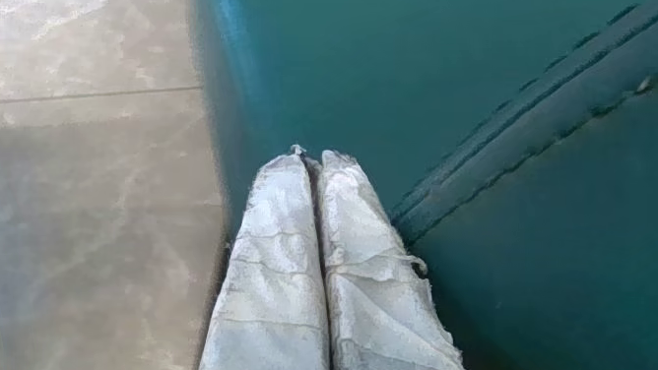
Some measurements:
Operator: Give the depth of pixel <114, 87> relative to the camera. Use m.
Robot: 1.166 m
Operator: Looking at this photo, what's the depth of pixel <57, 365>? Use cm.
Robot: 77.6 cm
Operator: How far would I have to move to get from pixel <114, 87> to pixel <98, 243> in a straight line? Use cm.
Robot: 37.2 cm
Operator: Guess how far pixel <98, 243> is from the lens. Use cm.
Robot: 91.7 cm
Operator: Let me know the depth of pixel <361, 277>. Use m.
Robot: 0.097 m
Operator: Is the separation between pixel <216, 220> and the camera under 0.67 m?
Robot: No
